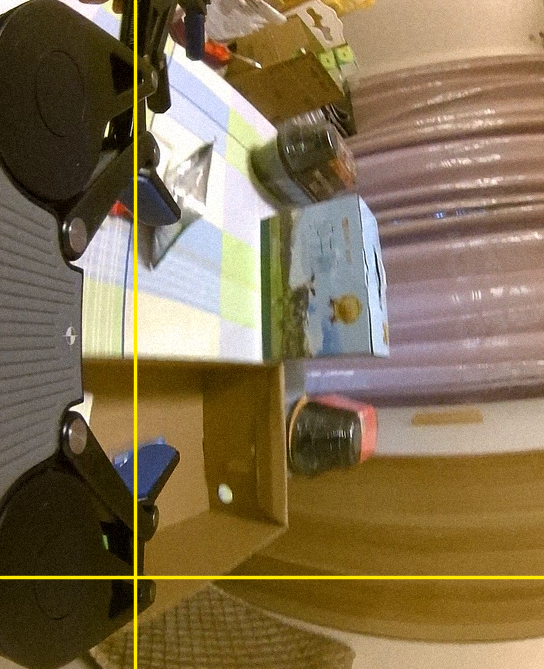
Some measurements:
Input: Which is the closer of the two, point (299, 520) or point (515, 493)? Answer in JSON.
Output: {"estimate": "point (515, 493)"}
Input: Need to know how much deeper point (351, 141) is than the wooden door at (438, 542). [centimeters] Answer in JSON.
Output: {"estimate_cm": 96.6}
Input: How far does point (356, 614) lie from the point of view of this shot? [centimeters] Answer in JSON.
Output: {"estimate_cm": 62.4}
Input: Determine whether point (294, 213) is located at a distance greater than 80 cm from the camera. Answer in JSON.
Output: {"estimate": false}
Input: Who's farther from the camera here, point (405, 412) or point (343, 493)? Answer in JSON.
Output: {"estimate": "point (405, 412)"}
